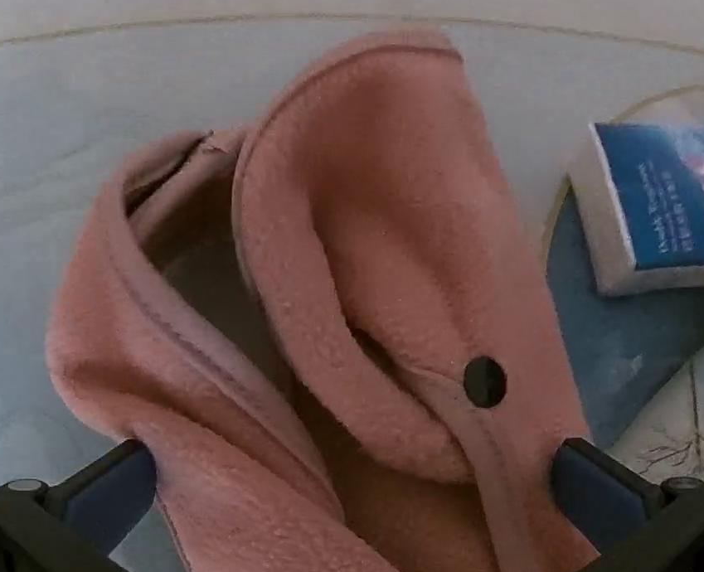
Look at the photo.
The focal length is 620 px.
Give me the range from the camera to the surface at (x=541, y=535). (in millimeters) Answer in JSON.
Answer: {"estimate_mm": 127}
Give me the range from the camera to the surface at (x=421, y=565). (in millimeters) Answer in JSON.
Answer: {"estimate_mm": 131}
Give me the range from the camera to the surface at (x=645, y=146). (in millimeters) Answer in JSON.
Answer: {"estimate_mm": 174}
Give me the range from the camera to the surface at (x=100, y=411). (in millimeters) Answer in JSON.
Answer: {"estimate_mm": 122}
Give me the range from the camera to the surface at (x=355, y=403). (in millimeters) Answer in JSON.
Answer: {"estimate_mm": 129}
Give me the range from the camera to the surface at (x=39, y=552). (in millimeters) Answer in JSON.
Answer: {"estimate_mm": 71}
